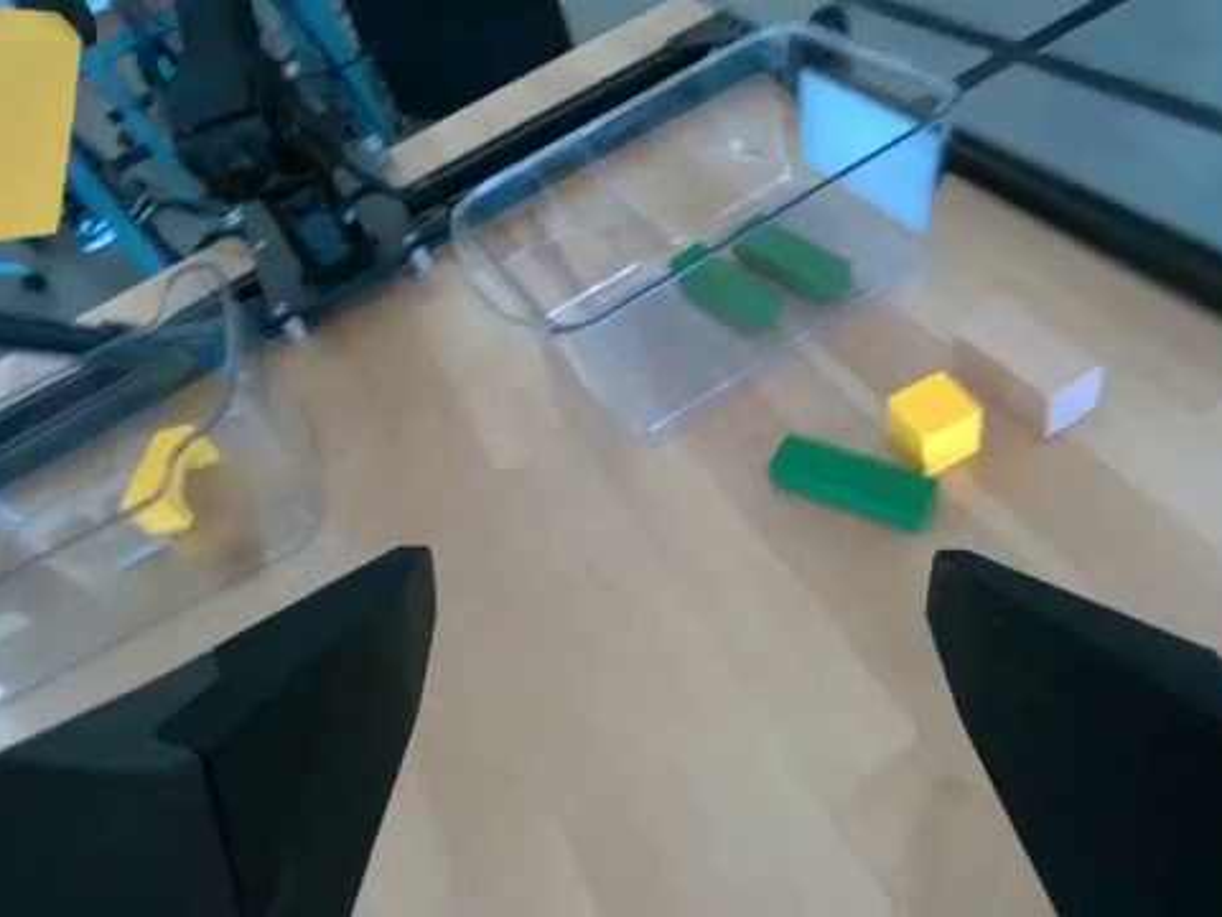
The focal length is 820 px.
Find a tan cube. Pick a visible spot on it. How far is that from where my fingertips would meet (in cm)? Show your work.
Where the fingertips would meet: pixel (679, 589), depth ≈ 10.9 cm
Tan cube: pixel (1042, 385), depth ≈ 36.0 cm
Forward = object depth − fingertip depth = 36.0 − 10.9 = 25.1 cm
Right of the fingertips ≈ 18.6 cm
Down from the fingertips ≈ -4.7 cm
Distance = √(forward² + right² + down²) = √(25.1² + 18.6² + (-4.7)²) = 31.6 cm
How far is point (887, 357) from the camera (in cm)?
42.8
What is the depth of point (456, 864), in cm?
32.5
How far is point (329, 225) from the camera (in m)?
0.58
